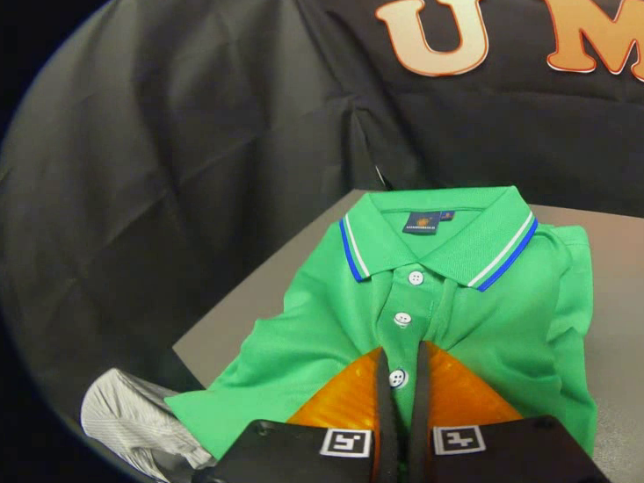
If I'm looking through this camera, how far away is the surface at x=569, y=146? About 0.491 m.
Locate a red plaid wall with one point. No red plaid wall in view, so I can't say.
Please verify whether the lens is less than 1 m from the surface at x=518, y=177. Yes
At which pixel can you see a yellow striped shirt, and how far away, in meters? I don't see any yellow striped shirt in this image.
